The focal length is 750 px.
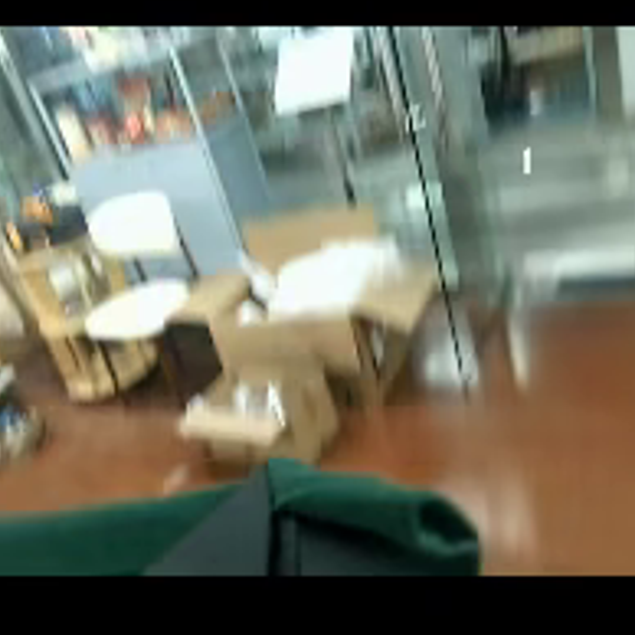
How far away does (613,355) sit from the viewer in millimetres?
2540

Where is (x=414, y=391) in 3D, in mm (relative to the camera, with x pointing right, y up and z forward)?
(336, -258, 2636)

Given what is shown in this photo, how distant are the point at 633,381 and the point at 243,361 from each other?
1.26 meters

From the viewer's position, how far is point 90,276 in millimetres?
3165

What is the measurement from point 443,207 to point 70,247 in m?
1.54

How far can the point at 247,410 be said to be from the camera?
95.36 inches

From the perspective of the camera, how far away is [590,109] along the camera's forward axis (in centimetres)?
313.3

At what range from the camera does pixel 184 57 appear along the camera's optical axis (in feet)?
10.68

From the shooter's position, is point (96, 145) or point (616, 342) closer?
point (616, 342)

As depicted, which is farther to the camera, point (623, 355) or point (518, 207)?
point (518, 207)

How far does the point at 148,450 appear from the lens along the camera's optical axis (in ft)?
9.10

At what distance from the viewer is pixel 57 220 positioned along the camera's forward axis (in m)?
3.31

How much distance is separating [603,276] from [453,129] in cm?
85.7

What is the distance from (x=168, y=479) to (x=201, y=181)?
1.30 m

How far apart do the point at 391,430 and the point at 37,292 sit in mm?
1646

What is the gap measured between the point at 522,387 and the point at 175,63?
197.7 cm

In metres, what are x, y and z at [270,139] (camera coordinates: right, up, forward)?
(-0.214, 0.801, 3.393)

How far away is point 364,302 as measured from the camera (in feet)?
7.86

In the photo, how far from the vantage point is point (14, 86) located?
3505 mm

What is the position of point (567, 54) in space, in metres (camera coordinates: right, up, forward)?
(1.000, 1.056, 3.129)
